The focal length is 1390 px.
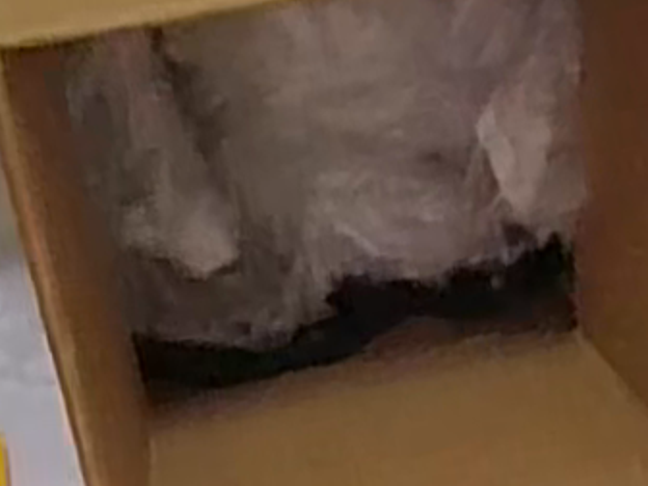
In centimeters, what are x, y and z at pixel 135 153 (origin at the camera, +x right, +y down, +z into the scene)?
(-8.4, -4.0, 62.8)

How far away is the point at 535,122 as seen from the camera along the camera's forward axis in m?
0.601

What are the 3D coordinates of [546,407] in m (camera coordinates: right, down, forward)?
(0.102, 0.076, 0.631)

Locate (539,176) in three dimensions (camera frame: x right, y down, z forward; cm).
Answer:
(9.7, -3.0, 61.8)

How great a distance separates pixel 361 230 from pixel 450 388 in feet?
0.309

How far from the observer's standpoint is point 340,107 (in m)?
0.605

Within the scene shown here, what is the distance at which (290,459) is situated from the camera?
2.018 feet

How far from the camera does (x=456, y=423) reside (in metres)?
0.629

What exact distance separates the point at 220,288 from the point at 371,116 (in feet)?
0.378

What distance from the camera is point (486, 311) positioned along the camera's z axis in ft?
2.314

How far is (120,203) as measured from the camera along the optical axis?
24.67 inches

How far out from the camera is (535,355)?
66.6 cm

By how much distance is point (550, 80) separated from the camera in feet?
1.942

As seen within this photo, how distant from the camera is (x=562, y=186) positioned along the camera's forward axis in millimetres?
619

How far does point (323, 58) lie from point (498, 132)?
83mm
